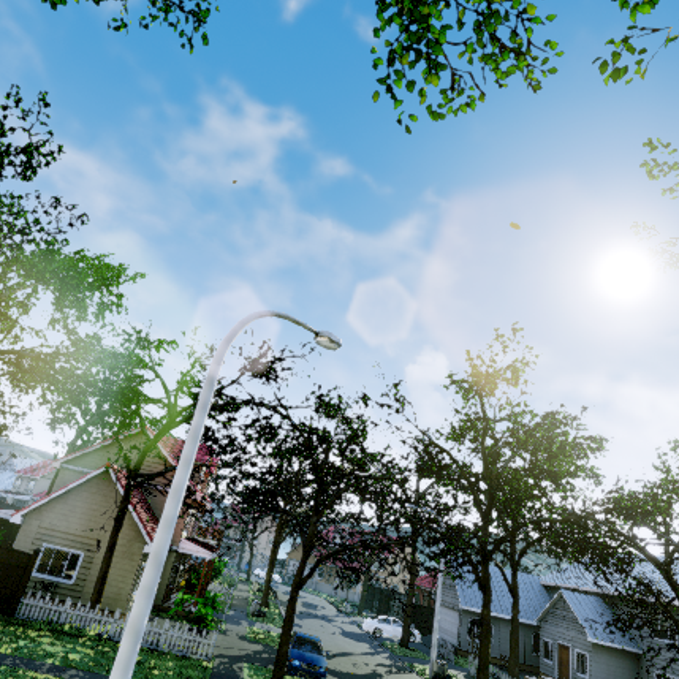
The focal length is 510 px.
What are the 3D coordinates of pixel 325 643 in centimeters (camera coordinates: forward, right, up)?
(3239, -101, -1891)

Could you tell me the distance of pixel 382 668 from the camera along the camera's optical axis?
28649mm

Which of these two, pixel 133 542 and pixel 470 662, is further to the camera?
pixel 470 662

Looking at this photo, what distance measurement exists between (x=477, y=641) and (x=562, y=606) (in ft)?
23.6

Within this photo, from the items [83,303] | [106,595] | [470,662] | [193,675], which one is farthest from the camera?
[83,303]

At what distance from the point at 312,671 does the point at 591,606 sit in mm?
23079

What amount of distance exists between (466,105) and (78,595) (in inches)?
1023

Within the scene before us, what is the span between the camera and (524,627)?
4010 cm

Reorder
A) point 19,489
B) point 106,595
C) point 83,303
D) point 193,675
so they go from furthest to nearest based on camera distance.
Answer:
point 19,489, point 83,303, point 106,595, point 193,675

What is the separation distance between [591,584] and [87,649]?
3430 cm

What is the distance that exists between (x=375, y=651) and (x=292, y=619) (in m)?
18.5

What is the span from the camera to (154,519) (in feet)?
92.7

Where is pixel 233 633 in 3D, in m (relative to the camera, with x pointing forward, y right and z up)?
(27.79, -5.84, -15.86)

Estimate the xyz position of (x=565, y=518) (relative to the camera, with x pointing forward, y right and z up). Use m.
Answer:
(23.89, 10.22, -8.08)

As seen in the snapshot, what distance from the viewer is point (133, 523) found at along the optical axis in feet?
82.1

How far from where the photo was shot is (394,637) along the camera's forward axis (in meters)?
40.7

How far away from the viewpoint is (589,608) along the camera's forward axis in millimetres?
35176

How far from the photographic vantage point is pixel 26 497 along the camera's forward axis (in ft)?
244

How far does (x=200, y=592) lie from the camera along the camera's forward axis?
30.6 meters

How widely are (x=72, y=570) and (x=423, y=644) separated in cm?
2729

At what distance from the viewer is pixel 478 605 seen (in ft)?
131

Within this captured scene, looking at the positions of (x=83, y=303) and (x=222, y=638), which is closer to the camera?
(x=222, y=638)

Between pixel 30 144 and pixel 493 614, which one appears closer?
pixel 30 144
